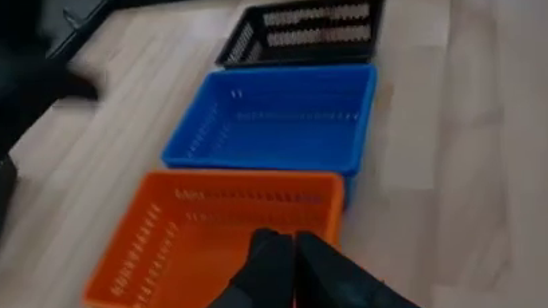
the orange basket seen at [216, 243] depth (from camera): 0.346 m.
farther one between the spot at pixel [55, 224] and the spot at pixel [342, 35]: The spot at pixel [342, 35].
the spot at pixel [428, 169] z distance from camera: 0.357 m.
